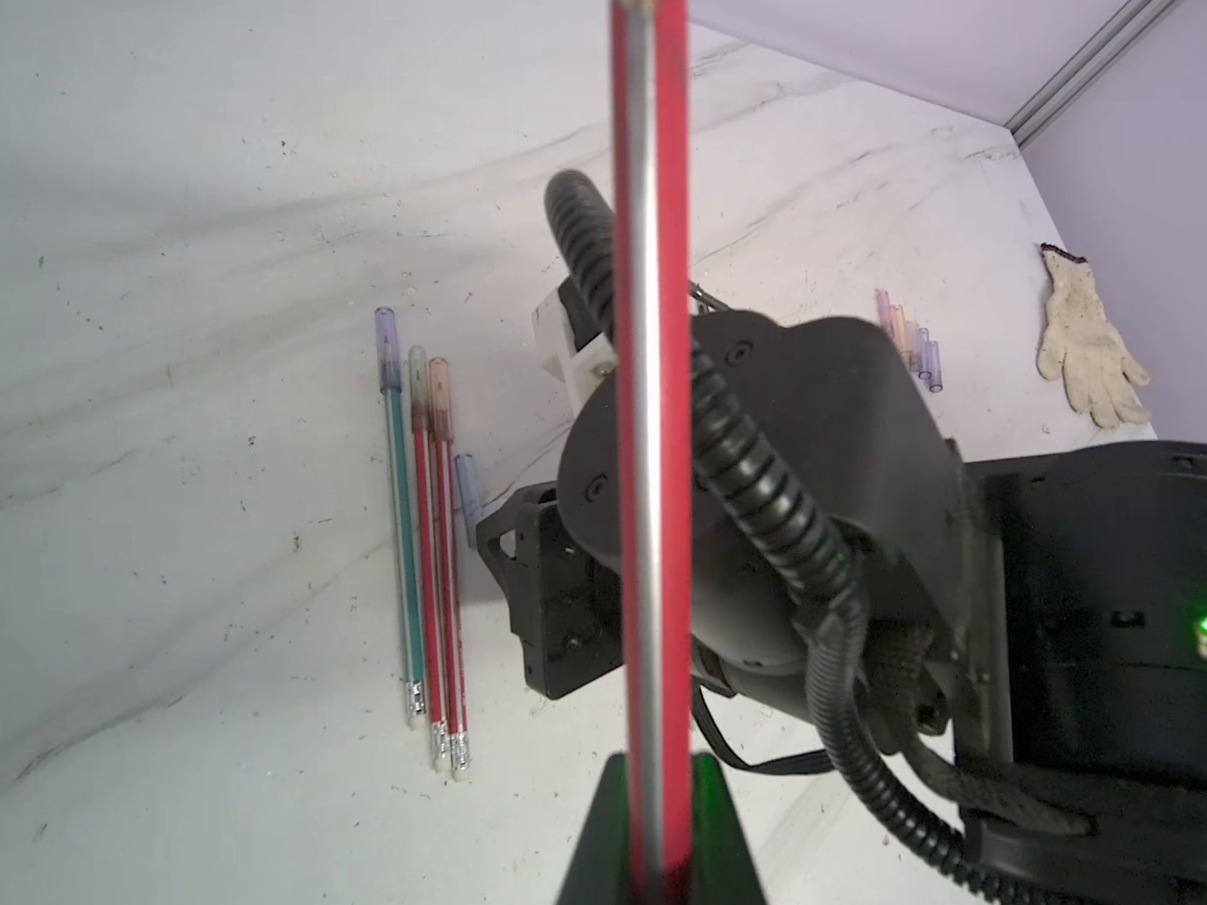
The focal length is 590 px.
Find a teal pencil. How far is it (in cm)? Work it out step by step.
Position in the image: (393, 386)
Edge pixels: (388, 308), (420, 720)
Apparent span = sqrt((420 - 388)**2 + (720 - 308)**2) = 413 px
Real span ~ 20.3 cm
Distance = focal length * real span / apparent span = 590 * 20.3 / 413 = 29.0 cm
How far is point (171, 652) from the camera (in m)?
0.24
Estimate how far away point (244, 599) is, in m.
0.26
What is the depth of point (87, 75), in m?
0.31
